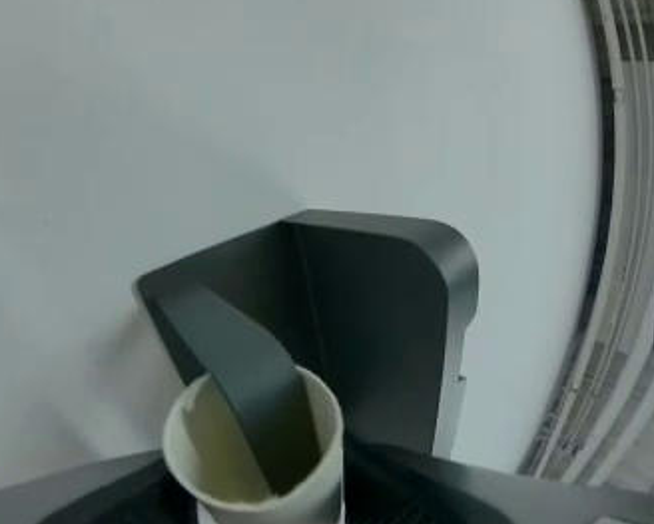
What's the camera depth reading for point x=268, y=26? No need to be exact.
The camera is 6 inches from point x=268, y=26.

what's the gap in depth from point x=150, y=263 to point x=501, y=222
No need to be exact.
Point x=501, y=222 sits 10 inches further back.

Which lies at the greater depth: point x=94, y=281 or point x=347, y=44?
Point x=347, y=44, by depth.

Is point x=427, y=301 more distant from the camera than 2.9 inches? (Y/N)
Y

how far away is point x=204, y=50 from the camera in this shot
No need to be exact.
About 5 inches.

